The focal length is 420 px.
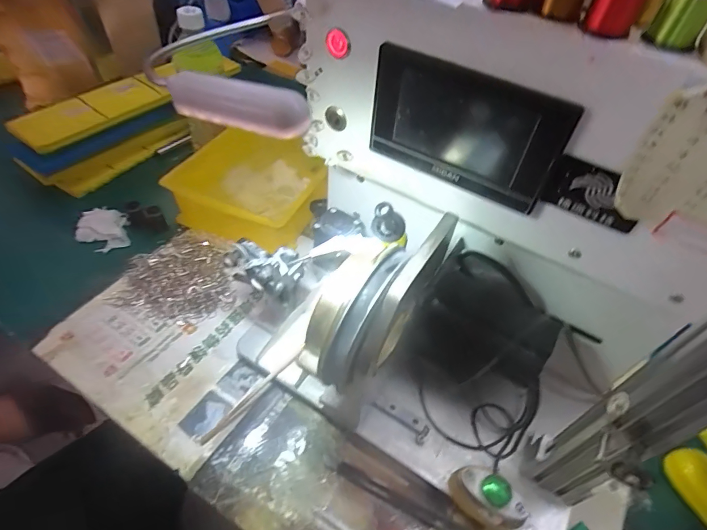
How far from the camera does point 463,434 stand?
1.313ft

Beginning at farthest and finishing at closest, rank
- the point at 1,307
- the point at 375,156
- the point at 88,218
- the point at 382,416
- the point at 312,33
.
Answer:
the point at 1,307
the point at 88,218
the point at 382,416
the point at 375,156
the point at 312,33

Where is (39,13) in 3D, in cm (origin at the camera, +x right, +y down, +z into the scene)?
(-49.4, -39.5, 66.0)

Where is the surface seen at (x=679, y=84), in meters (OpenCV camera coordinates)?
(0.168, -0.093, 0.216)

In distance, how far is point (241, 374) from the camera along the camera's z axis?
0.445 metres

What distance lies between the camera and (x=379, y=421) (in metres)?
0.401

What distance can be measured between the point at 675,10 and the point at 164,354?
0.492 m

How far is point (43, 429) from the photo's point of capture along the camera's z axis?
53.4cm

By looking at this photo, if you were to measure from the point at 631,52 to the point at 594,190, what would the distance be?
0.083 meters

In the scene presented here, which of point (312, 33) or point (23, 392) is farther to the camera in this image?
point (23, 392)

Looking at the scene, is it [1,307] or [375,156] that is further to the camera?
[1,307]

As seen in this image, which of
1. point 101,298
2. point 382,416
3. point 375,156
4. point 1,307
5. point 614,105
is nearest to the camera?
point 614,105

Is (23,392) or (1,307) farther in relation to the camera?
(1,307)

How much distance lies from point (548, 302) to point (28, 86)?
0.865 metres

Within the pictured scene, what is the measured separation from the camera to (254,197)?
583 mm

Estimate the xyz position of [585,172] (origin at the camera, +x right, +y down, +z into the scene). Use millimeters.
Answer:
(148, -59, 269)

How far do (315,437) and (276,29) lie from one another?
862 millimetres

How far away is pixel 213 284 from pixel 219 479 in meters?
0.222

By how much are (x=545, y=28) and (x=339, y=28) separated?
0.456ft

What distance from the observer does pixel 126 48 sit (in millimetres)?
816

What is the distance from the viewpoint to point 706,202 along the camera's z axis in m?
0.238

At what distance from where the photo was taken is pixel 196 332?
47.4 centimetres

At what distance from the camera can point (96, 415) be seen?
609mm
